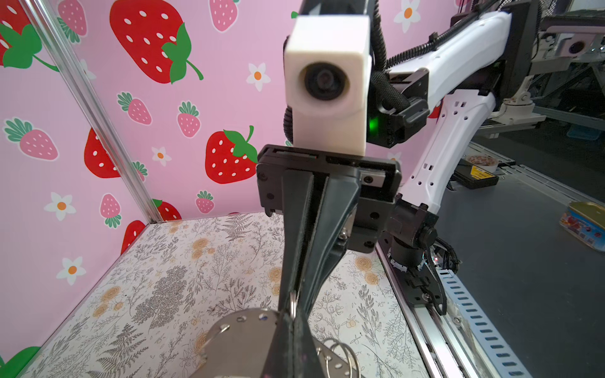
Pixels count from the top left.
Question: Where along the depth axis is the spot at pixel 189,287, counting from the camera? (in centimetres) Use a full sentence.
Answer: Along the camera's viewing axis, the spot at pixel 189,287 is 50.1 cm out.

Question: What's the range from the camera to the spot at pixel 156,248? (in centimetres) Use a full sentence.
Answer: The estimated depth of the spot at pixel 156,248 from the camera is 63.4 cm.

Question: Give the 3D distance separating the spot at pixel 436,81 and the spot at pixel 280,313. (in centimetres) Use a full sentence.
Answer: The vector from the spot at pixel 436,81 to the spot at pixel 280,313 has a length of 31.8 cm.

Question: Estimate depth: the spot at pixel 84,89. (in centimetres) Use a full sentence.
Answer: In this image, the depth of the spot at pixel 84,89 is roughly 57.2 cm.

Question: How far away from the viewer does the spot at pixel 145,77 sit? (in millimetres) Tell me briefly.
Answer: The depth of the spot at pixel 145,77 is 570 mm.

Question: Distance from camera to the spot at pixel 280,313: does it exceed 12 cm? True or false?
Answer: False

